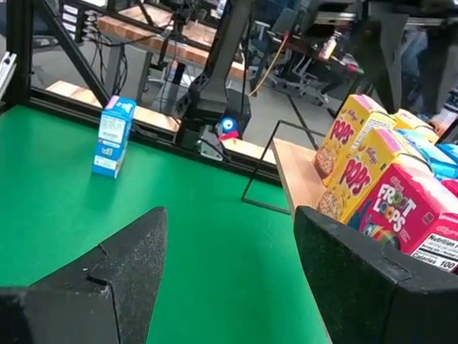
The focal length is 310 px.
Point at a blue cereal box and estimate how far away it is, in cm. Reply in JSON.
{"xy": [445, 167], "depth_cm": 30.7}
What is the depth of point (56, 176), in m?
0.50
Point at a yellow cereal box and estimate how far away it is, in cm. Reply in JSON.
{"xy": [384, 149], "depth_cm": 29.1}
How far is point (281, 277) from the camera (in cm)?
48.2
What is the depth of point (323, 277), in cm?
8.6
